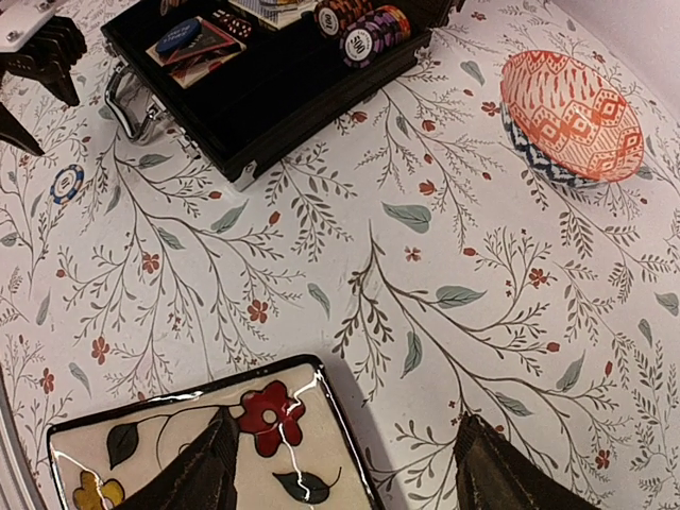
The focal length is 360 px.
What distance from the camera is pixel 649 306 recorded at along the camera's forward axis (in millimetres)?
204

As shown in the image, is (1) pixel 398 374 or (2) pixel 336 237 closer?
(1) pixel 398 374

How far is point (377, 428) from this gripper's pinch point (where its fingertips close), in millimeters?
111

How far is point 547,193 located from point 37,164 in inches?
18.31

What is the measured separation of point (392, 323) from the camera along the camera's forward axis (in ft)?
0.69

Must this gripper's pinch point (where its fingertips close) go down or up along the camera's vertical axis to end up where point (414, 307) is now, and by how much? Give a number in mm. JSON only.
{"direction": "up", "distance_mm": 19}

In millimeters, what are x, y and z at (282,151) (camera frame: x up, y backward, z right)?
(71, -244, -42)

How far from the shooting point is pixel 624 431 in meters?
0.18

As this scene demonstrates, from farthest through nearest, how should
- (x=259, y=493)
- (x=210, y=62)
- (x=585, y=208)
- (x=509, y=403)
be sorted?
1. (x=210, y=62)
2. (x=585, y=208)
3. (x=509, y=403)
4. (x=259, y=493)

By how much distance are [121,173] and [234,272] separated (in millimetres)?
141

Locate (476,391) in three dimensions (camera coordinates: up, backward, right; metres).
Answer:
(-0.083, -0.195, 0.080)

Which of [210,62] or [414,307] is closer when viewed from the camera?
[414,307]

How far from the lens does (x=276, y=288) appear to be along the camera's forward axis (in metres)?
0.22

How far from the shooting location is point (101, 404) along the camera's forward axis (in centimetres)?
19.7

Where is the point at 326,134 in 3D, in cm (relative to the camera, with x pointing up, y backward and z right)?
(8.8, -25.8, -1.1)

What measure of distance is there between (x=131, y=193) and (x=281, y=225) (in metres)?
0.13

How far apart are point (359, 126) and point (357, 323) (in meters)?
0.14

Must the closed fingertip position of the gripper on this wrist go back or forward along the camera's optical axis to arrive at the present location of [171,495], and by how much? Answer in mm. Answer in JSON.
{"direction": "back", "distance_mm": 38}

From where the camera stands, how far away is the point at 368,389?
199mm

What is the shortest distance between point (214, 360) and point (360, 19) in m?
0.28

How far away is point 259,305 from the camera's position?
0.715 feet

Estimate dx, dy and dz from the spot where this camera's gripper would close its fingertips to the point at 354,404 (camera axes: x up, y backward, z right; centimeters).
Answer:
(-3.5, -10.3, 0.6)

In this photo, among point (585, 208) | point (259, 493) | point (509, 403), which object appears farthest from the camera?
point (585, 208)

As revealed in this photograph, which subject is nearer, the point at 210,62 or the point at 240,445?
the point at 240,445

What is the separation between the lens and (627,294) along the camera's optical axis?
0.684 feet

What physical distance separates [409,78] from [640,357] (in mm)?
286

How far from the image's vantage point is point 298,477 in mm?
173
